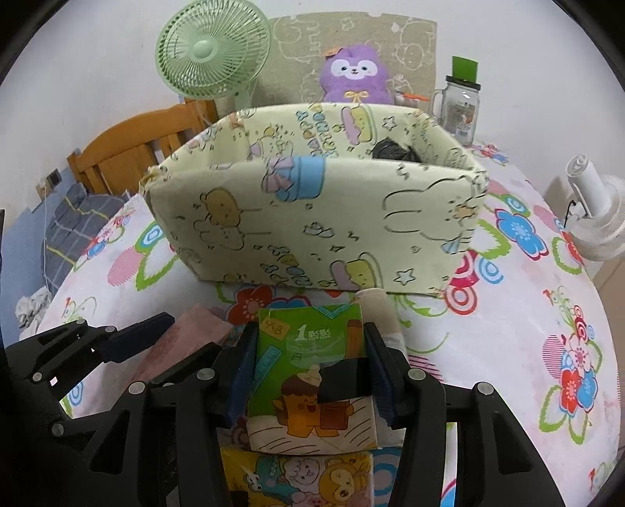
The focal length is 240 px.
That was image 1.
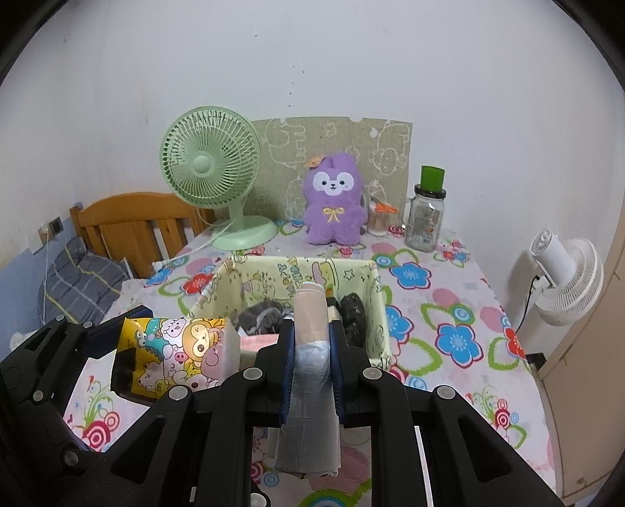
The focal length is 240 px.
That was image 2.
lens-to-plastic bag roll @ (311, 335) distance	4.3 inches
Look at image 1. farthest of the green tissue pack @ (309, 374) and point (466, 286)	point (466, 286)
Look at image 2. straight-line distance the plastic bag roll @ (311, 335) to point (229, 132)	15.9 inches
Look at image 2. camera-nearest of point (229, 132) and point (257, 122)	point (229, 132)
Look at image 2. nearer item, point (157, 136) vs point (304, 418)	point (304, 418)
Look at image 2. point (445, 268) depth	17.4 inches
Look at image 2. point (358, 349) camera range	3.8 inches
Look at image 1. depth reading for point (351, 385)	3.5 inches
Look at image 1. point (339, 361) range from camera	3.8 inches
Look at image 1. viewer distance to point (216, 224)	4.9 inches
